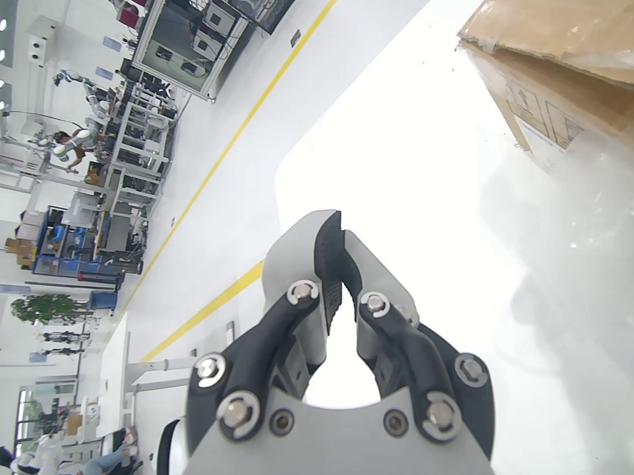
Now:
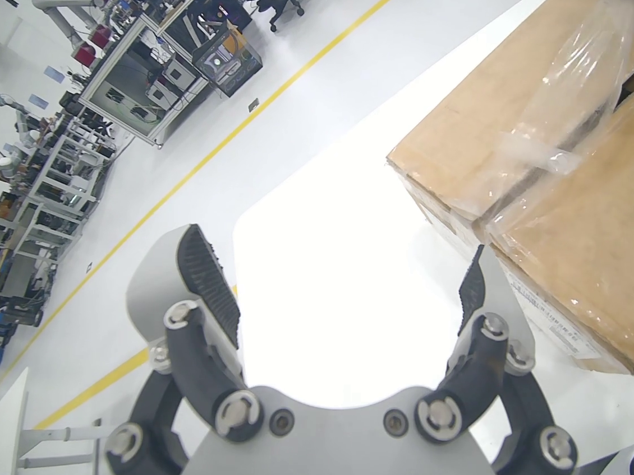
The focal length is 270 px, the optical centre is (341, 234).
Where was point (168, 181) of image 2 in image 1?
[225, 135]
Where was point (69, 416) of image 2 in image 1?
[171, 347]
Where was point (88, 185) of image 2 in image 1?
[159, 147]
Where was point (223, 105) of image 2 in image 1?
[265, 44]
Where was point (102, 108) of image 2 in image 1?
[155, 69]
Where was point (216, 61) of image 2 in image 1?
out of view
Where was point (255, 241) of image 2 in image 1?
[297, 187]
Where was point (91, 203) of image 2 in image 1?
[165, 163]
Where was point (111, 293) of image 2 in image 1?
[192, 243]
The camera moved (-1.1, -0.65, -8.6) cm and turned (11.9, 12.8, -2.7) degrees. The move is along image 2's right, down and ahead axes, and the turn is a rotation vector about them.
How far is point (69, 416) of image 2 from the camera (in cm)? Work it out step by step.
Match in image 1: (171, 347)
Lens distortion: too large to triangulate
Depth by eye ≈ 200.4 cm
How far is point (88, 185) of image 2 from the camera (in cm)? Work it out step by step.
Match in image 1: (159, 147)
Lens distortion: too large to triangulate
Depth by eye ≈ 384.1 cm
